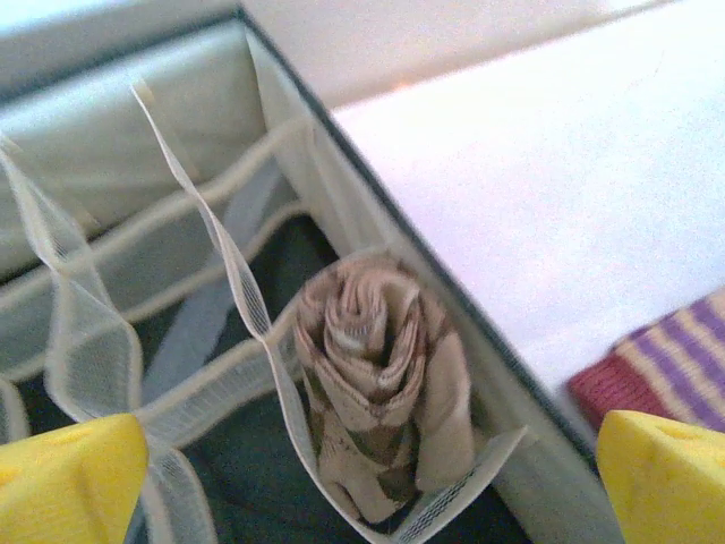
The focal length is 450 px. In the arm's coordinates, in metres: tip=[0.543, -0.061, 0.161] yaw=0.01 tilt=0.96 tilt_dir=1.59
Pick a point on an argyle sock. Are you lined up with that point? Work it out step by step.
Argyle sock: at (380, 397)
Going straight down, the gripper lands at: (375, 470)
Error right in the image ≈ 0.002 m
Error up in the image ≈ 0.019 m
Image right, in the arm's axes = (cos(yaw), sin(yaw)) = (cos(0.01), sin(0.01)) = (1.000, 0.010)
Image up, in the arm's axes = (-sin(yaw), cos(yaw)) = (-0.010, 1.000)
Move = error right × image right + error up × image up = 0.002 × (1.000, 0.010) + 0.019 × (-0.010, 1.000) = (0.002, 0.019) m
Target = tip + move = (0.543, -0.061) + (0.002, 0.019) = (0.545, -0.042) m
Length of the move = √(0.002² + 0.019²) = 0.019 m
Lined up (within 0.02 m)? 0.019 < 0.02, so yes
